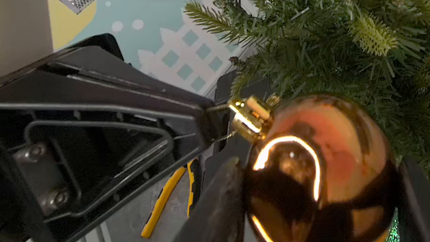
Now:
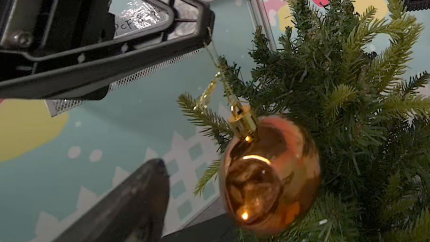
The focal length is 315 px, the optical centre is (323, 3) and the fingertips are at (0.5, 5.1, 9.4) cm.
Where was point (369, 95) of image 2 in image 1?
[403, 5]
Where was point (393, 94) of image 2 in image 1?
out of view
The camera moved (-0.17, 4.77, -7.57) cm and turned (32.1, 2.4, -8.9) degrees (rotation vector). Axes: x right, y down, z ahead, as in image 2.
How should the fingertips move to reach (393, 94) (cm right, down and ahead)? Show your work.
Same point in image 1: out of view, so can't triangulate
Estimated depth ≈ 25.6 cm
Right of the camera ≈ 5.6 cm
Down from the camera ≈ 6.8 cm
Offset = (right, down, depth) − fingertips = (5.6, 6.8, 25.6) − (0.5, 5.1, 9.4) = (5.1, 1.7, 16.2) cm
Between the fingers? no
